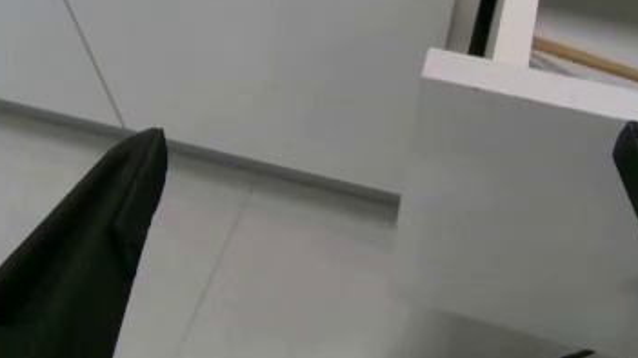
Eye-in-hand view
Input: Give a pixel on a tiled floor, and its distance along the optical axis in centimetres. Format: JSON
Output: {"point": [228, 320], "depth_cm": 74}
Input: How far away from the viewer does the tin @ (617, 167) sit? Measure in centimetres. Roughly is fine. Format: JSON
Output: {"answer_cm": null}
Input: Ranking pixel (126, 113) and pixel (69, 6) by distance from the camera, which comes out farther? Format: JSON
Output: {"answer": "pixel (126, 113)"}
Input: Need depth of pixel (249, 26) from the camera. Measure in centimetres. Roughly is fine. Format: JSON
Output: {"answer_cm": 56}
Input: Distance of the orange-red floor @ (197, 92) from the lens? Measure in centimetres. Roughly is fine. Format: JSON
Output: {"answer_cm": null}
